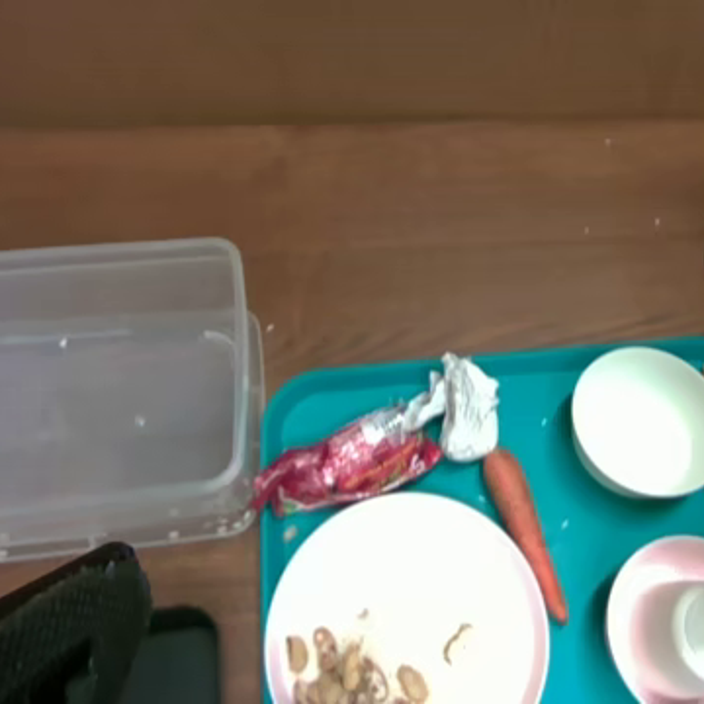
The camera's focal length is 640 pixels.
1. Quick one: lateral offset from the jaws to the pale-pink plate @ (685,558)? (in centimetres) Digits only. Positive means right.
+16.4
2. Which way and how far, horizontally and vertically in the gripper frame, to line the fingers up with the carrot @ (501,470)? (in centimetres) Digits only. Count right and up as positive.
[+3.8, -21.1]
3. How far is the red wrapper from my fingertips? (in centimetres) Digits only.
38.4
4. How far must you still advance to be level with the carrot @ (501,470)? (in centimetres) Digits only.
31.3
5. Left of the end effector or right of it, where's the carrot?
right
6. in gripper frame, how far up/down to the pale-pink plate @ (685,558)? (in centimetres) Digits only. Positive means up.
-24.8
